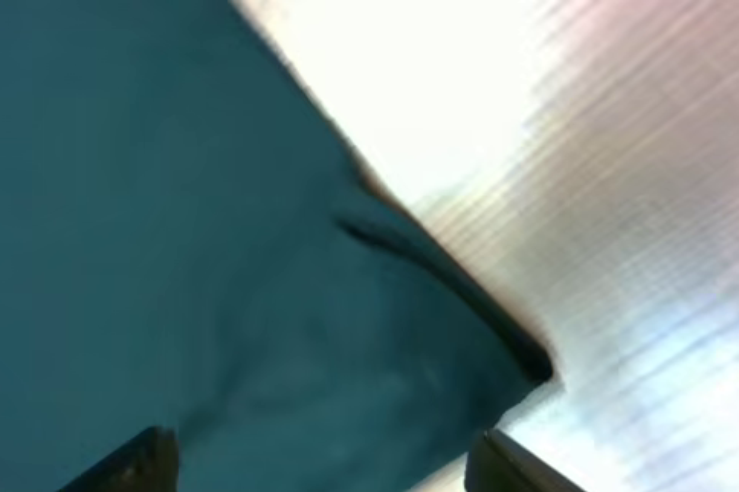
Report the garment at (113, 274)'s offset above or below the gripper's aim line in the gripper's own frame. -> Down: 3.7 centimeters.
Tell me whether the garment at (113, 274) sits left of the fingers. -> Yes.
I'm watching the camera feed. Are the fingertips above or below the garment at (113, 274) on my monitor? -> Below.
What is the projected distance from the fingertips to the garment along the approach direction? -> Approx. 16.3 centimeters.
